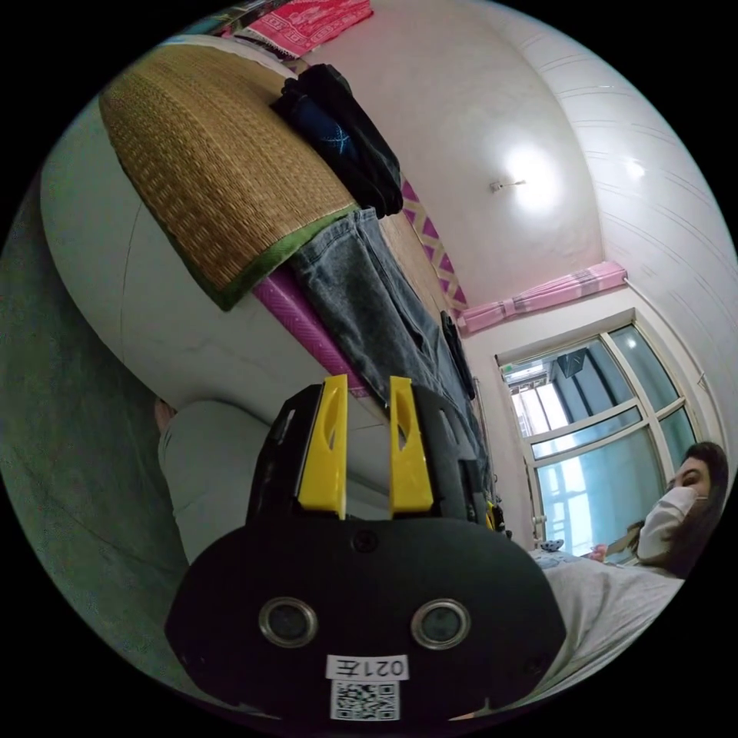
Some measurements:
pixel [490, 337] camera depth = 2.6 m
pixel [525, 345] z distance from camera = 2.2 m
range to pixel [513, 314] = 2.5 m
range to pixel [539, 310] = 2.3 m
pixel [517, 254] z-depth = 2.1 m
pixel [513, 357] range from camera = 2.4 m
